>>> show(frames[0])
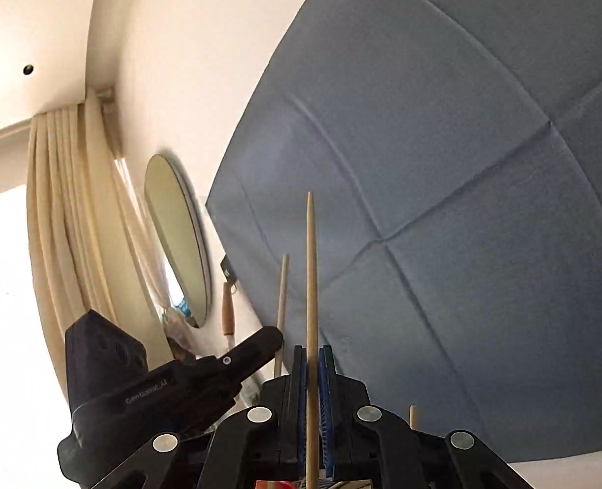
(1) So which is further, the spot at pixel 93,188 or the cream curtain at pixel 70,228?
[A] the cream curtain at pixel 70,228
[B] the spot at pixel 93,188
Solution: B
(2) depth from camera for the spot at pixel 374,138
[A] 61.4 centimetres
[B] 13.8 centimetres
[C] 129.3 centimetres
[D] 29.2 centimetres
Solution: D
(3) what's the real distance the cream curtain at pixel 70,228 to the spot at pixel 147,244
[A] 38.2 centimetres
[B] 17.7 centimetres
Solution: A
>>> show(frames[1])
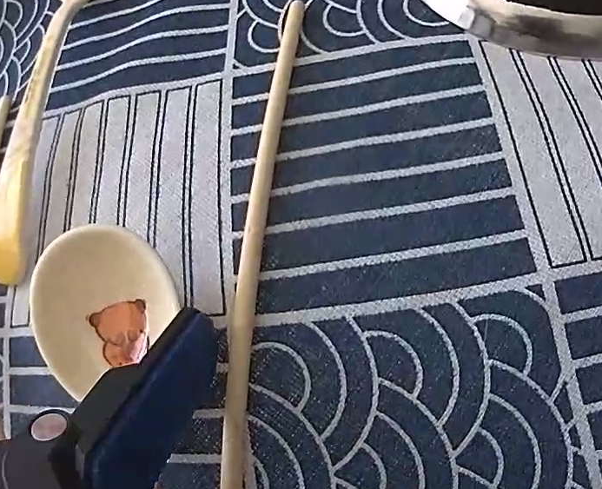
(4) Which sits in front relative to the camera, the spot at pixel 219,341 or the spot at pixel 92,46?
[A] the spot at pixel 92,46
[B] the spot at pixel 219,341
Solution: B
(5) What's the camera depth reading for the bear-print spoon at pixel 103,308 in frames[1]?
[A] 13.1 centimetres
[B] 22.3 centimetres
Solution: A
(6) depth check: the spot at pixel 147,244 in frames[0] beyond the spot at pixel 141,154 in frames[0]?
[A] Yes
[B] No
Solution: A
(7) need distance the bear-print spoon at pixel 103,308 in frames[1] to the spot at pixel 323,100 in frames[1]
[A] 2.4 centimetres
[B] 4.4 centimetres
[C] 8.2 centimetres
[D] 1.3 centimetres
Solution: C
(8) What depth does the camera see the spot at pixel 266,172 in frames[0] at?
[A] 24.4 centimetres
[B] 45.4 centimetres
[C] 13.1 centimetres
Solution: B
